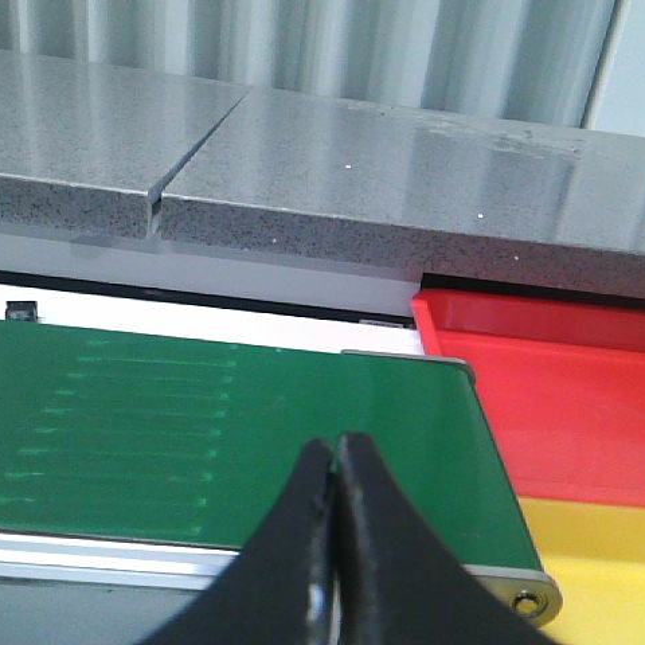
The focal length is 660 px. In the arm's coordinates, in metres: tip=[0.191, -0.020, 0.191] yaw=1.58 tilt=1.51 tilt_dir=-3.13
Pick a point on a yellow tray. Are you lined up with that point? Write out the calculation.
Yellow tray: pixel (634, 563)
Spot straight below the gripper: below the image
Error right in the image ≈ 0.167 m
Error up in the image ≈ 0.174 m
Image right, in the arm's axes = (cos(yaw), sin(yaw)) = (cos(1.58), sin(1.58)) = (-0.009, 1.000)
Image up, in the arm's axes = (-sin(yaw), cos(yaw)) = (-1.000, -0.009)
Move = error right × image right + error up × image up = 0.167 × (-0.009, 1.000) + 0.174 × (-1.000, -0.009) = (-0.176, 0.165) m
Goal = tip + move = (0.191, -0.020) + (-0.176, 0.165) = (0.015, 0.145) m
Length of the move = √((-0.176)² + 0.165²) = 0.241 m
Lined up (within 0.02 m)? 0.241 ≥ 0.02, so no
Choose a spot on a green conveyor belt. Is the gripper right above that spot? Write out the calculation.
Green conveyor belt: pixel (178, 432)
Spot straight below the gripper: below the image
Error right in the image ≈ -0.068 m
Error up in the image ≈ 0.157 m
Image right, in the arm's axes = (cos(yaw), sin(yaw)) = (cos(1.58), sin(1.58)) = (-0.009, 1.000)
Image up, in the arm's axes = (-sin(yaw), cos(yaw)) = (-1.000, -0.009)
Move = error right × image right + error up × image up = -0.068 × (-0.009, 1.000) + 0.157 × (-1.000, -0.009) = (-0.156, -0.069) m
Goal = tip + move = (0.191, -0.020) + (-0.156, -0.069) = (0.035, -0.089) m
Length of the move = √((-0.156)² + (-0.069)²) = 0.171 m
Lined up (within 0.02 m)? 0.171 ≥ 0.02, so no
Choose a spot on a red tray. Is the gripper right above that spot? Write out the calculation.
Red tray: pixel (606, 390)
Spot straight below the gripper: below the image
Error right in the image ≈ 0.217 m
Error up in the image ≈ 0.351 m
Image right, in the arm's axes = (cos(yaw), sin(yaw)) = (cos(1.58), sin(1.58)) = (-0.009, 1.000)
Image up, in the arm's axes = (-sin(yaw), cos(yaw)) = (-1.000, -0.009)
Move = error right × image right + error up × image up = 0.217 × (-0.009, 1.000) + 0.351 × (-1.000, -0.009) = (-0.353, 0.214) m
Goal = tip + move = (0.191, -0.020) + (-0.353, 0.214) = (-0.162, 0.194) m
Length of the move = √((-0.353)² + 0.214²) = 0.413 m
Lined up (within 0.02 m)? 0.413 ≥ 0.02, so no
